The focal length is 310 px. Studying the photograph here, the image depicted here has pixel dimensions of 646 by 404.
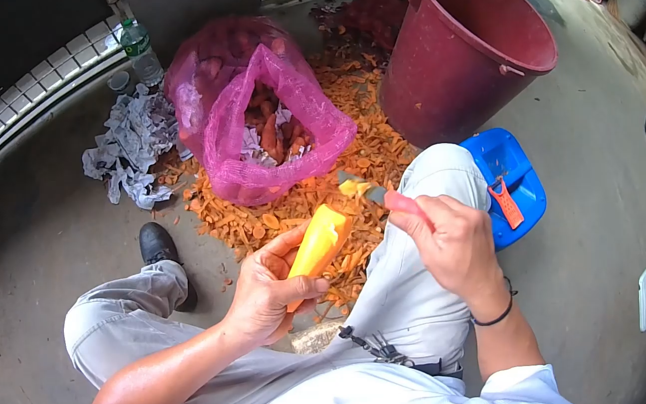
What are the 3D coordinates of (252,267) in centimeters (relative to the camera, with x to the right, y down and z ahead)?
(-7.2, 6.8, 30.9)

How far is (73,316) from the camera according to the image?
30.6 centimetres

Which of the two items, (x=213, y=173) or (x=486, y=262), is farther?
(x=213, y=173)

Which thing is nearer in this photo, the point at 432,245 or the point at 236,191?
the point at 432,245

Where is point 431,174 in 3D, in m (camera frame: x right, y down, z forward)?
(0.171, -0.042, 0.463)

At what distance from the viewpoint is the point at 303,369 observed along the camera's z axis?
423mm

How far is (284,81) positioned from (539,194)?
2.331 ft

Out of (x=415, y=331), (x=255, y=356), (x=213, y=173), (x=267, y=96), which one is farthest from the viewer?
(x=267, y=96)

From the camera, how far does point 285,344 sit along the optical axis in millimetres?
592

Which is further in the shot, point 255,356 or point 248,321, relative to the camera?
point 255,356

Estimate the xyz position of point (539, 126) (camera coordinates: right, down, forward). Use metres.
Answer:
(0.994, -0.322, 1.107)

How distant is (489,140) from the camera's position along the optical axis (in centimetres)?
67.2

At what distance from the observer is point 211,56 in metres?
0.755

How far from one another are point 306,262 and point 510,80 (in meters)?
0.634

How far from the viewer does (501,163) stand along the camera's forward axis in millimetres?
689

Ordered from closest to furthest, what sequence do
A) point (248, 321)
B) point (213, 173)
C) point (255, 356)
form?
point (248, 321)
point (255, 356)
point (213, 173)

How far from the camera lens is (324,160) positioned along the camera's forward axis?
72.5cm

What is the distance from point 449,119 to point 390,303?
1.914ft

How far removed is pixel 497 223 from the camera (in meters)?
0.618

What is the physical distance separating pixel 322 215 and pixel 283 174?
403 mm

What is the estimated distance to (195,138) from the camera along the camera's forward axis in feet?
2.465

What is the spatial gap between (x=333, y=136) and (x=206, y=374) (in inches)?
24.04

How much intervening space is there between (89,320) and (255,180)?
48.3 cm
